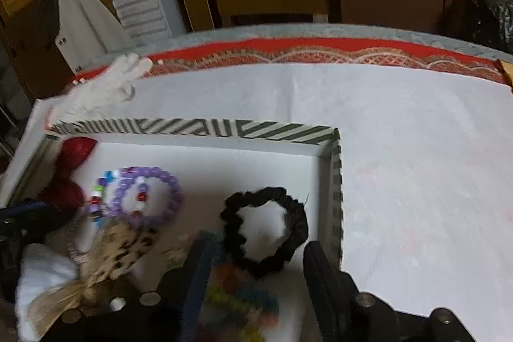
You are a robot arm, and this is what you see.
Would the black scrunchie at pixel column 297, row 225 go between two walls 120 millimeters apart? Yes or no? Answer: Yes
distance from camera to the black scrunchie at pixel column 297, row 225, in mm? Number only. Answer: 191
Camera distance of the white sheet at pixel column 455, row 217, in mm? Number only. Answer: 179
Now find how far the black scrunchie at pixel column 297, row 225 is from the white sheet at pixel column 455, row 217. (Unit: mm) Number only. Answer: 136
